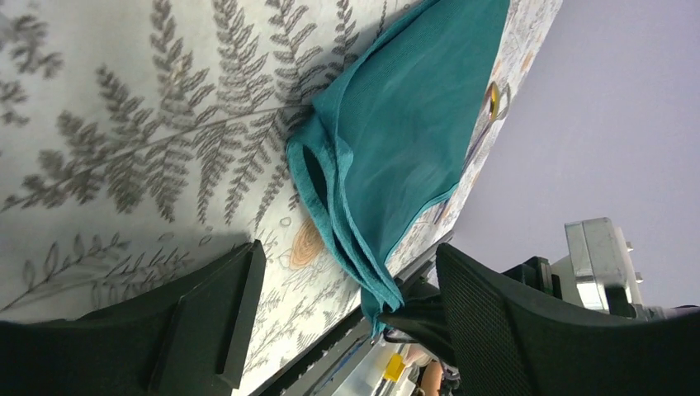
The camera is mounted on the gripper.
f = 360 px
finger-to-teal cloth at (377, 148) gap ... 8 centimetres
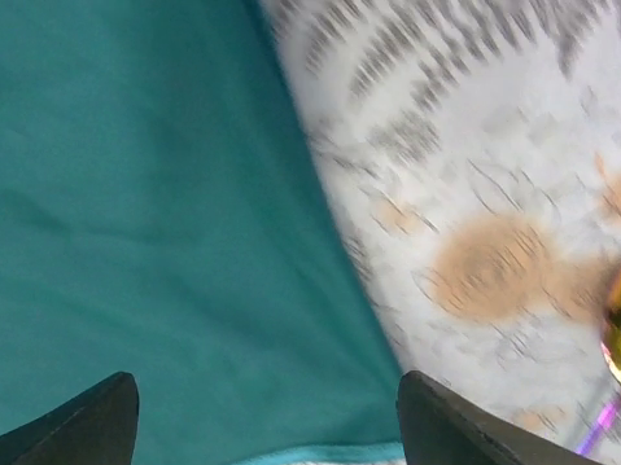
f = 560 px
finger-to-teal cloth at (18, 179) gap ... 14 centimetres
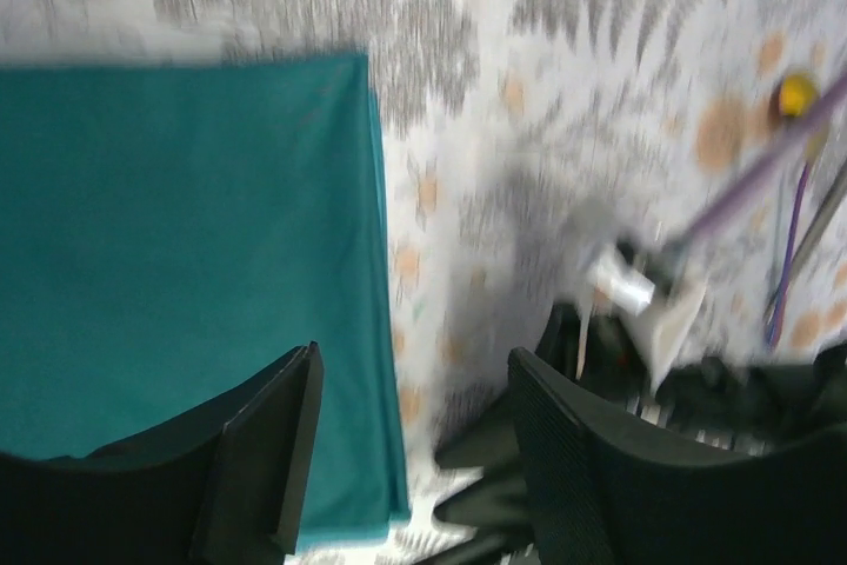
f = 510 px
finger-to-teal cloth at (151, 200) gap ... 12 centimetres
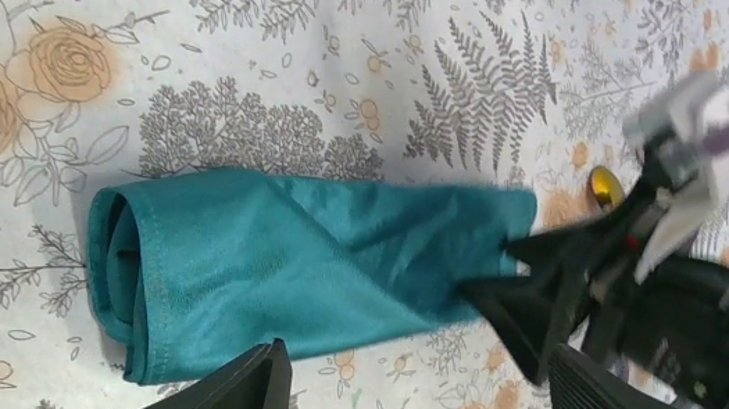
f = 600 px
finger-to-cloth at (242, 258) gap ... 12 centimetres
